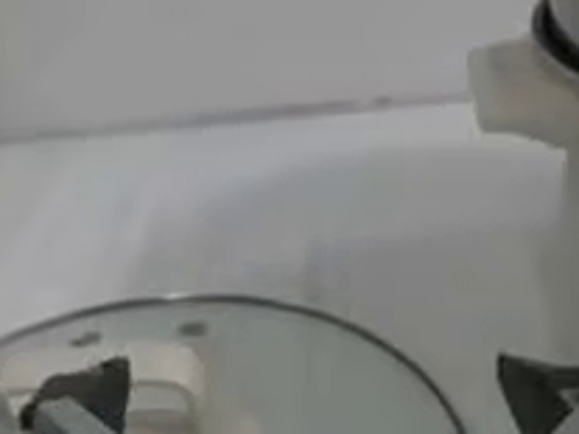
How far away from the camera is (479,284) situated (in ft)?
1.594

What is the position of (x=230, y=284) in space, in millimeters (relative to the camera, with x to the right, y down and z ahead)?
(-33, 36, 515)

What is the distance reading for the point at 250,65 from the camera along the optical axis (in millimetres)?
713

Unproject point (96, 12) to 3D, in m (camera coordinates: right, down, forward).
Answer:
(-0.149, -0.157, 0.698)

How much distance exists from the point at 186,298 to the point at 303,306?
0.071 m

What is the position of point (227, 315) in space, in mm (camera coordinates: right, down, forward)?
(-32, 50, 483)

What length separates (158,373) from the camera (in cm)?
34.3

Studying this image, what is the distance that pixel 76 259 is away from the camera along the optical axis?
56.2 centimetres

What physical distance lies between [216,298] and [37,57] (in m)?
0.318

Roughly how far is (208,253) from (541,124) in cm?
25.9

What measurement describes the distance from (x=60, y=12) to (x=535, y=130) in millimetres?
463

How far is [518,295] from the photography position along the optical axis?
1.555 feet

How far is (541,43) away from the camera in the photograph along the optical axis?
35.3 centimetres

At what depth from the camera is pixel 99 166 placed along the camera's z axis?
2.254 feet

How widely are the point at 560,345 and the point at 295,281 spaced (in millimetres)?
146

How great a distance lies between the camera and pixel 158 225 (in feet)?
1.927

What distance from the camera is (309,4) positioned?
69.0 cm
